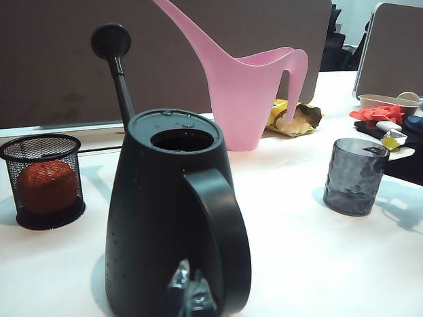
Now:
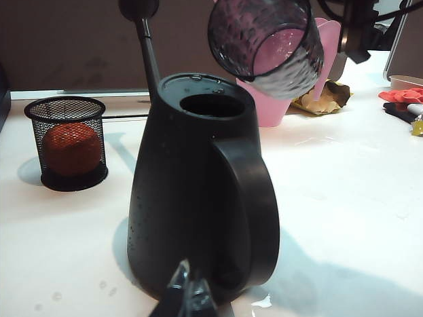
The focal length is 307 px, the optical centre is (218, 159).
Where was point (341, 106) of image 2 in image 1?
[314, 127]
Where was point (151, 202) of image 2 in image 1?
[126, 238]
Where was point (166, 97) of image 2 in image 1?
[136, 134]
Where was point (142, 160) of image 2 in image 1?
[115, 197]
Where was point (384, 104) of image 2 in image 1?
[355, 123]
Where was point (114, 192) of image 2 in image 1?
[92, 227]
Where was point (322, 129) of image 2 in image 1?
[297, 151]
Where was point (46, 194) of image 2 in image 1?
[22, 234]
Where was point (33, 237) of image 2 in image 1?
[9, 280]
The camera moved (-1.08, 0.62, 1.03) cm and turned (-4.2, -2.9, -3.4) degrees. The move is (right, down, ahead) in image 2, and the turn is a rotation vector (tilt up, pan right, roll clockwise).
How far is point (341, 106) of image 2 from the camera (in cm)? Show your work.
In image 1: (314, 127)
Lens distortion: small
Without the rotation = (314, 127) rotated by (4.2, 2.9, 3.4) degrees = (335, 110)
Parallax in x = 335 - 341 = -6 px, too small to triangulate
Depth ~ 79.1 cm
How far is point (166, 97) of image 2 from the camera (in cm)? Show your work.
In image 1: (136, 134)
Lens distortion: small
Without the rotation = (136, 134) rotated by (4.2, 2.9, 3.4) degrees = (154, 107)
Parallax in x = 154 - 166 = -12 px
Pixels from centre = 154 - 218 = -64 px
Depth = (focal length * move right - pixels from centre * move ahead) / parallax = (307 * (-1.08) - (-64) * 1.03) / (-12) = (-331.56 - (-65.92)) / (-12) = -265.64 / (-12) = 22.1 cm
